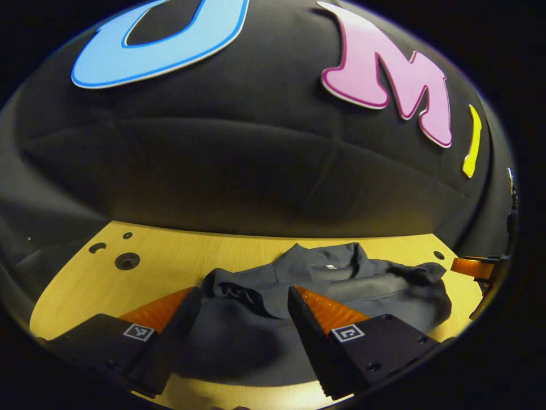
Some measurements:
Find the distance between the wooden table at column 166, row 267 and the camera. 0.260 m.
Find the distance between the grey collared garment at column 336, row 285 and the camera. 0.277 m.
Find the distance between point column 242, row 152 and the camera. 0.241 m.
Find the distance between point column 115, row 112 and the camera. 0.154 m.
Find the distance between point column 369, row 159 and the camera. 0.264 m.
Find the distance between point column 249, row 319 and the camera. 0.197 m.
